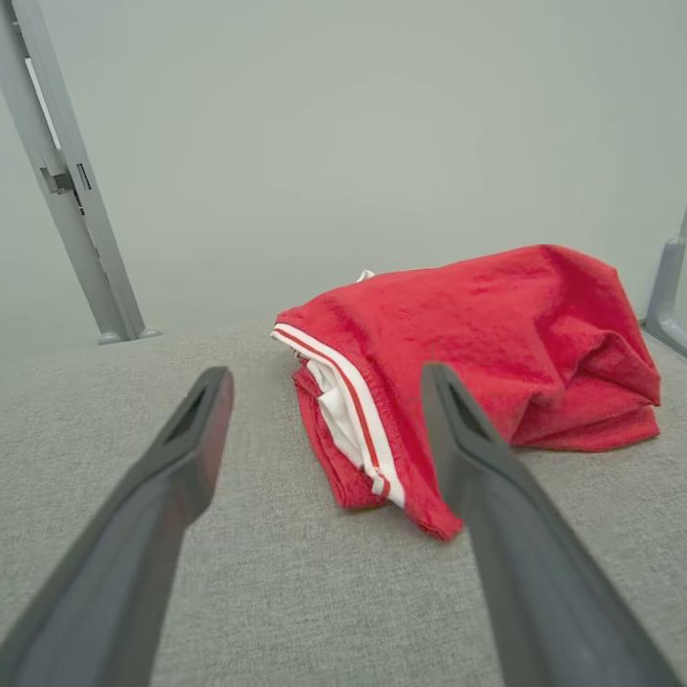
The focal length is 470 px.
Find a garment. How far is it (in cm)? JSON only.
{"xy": [491, 343], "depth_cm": 25.7}
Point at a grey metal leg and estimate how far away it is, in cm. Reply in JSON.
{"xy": [667, 281], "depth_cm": 84.1}
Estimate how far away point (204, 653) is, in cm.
19.5
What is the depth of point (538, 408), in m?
0.262
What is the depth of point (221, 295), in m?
0.761
